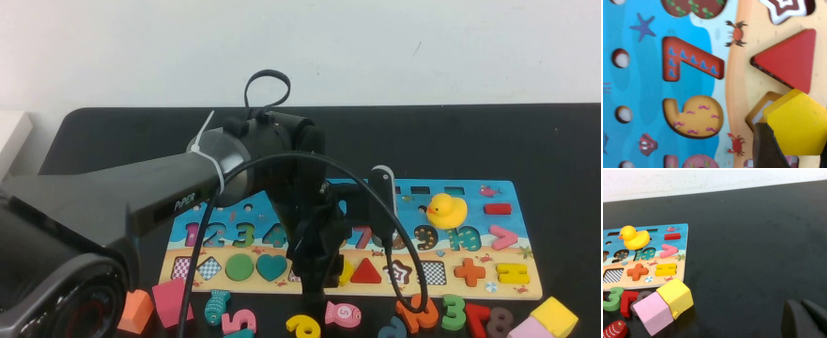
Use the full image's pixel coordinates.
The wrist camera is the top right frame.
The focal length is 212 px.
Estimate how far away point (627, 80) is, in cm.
13.4
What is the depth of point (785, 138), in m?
0.112
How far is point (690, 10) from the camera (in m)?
0.126
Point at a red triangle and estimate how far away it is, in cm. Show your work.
Position in the image: (791, 63)
Edges: (755, 55), (813, 61)
Apparent size = sqrt((813 - 755)**2 + (61 - 55)**2) = 58 px
Physical size ~ 3.2 cm
Distance = focal length * physical size / apparent size = 212 * 3.2 / 58 = 11.7 cm
